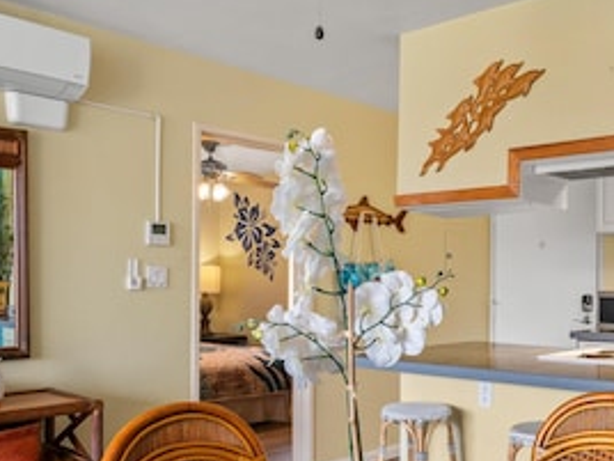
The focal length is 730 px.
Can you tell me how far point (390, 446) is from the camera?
189 inches

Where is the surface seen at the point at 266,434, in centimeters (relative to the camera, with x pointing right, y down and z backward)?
(-30, 166, -591)

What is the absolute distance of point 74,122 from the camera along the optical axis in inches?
142

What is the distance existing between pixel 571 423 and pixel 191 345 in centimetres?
239

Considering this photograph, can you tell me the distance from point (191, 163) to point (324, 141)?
265cm

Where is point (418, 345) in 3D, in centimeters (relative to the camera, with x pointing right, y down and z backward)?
(22, 23, -140)

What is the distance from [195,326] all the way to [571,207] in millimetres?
2924

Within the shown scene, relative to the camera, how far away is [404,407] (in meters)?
3.14

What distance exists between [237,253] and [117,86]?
446 centimetres

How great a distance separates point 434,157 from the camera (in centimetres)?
345

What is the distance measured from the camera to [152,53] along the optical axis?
3891mm

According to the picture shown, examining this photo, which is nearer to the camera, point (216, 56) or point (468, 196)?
point (468, 196)

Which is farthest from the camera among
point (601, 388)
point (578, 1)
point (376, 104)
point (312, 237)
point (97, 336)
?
point (376, 104)

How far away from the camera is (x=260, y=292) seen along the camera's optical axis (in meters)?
8.00

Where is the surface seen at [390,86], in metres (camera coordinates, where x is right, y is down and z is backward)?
(0.53, -0.86, -4.49)

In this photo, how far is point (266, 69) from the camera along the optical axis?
4251 mm

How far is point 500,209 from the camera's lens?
3.41 m

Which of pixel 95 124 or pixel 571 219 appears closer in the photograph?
pixel 95 124

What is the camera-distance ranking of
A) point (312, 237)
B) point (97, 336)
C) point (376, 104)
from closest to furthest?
point (312, 237)
point (97, 336)
point (376, 104)

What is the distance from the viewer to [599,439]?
6.06 ft

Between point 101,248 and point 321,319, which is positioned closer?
point 321,319

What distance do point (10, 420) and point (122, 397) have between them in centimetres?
80

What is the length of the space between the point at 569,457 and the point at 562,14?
6.23 ft
